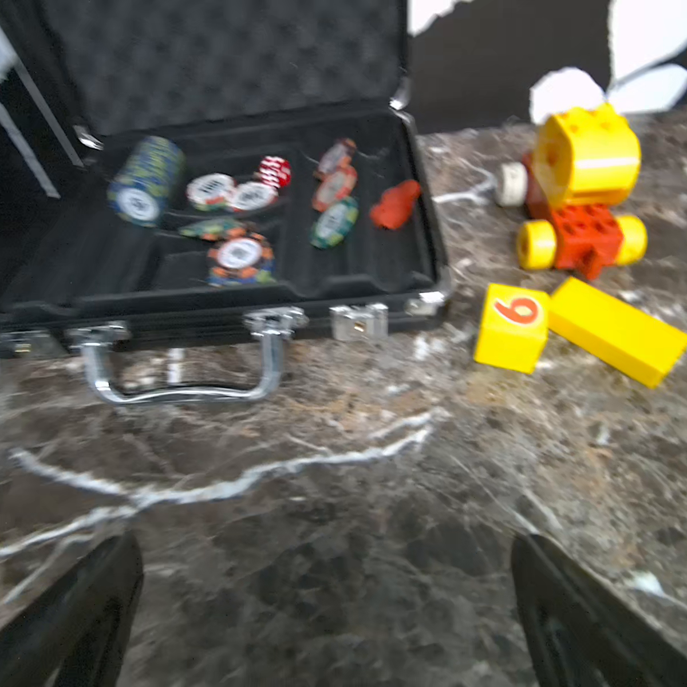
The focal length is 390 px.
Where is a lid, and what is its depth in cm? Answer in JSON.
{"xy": [163, 63], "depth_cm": 31.6}
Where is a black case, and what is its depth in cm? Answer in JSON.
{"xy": [251, 79], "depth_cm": 31.9}
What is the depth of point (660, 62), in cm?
32.9
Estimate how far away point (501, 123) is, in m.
0.366
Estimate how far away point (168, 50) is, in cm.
31.0
